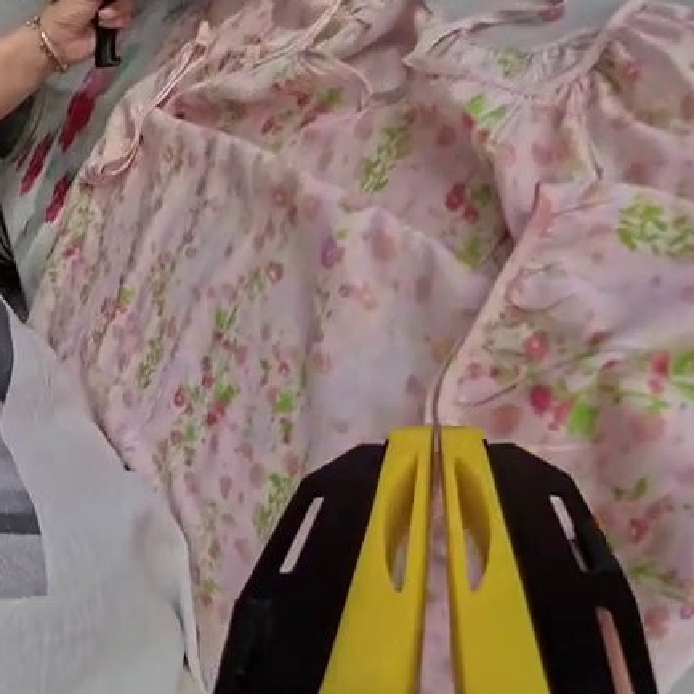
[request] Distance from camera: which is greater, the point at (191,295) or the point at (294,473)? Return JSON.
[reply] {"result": "point at (191,295)"}
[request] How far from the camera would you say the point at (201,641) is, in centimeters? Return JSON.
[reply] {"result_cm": 32.1}
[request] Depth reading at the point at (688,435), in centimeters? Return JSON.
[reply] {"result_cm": 15.5}
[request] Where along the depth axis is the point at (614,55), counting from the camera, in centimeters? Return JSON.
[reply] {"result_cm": 21.4}
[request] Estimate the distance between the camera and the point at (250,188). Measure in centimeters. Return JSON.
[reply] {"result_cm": 35.8}
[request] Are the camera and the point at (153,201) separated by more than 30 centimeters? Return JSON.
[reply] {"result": true}
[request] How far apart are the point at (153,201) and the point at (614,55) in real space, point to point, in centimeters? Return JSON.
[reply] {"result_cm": 43.6}
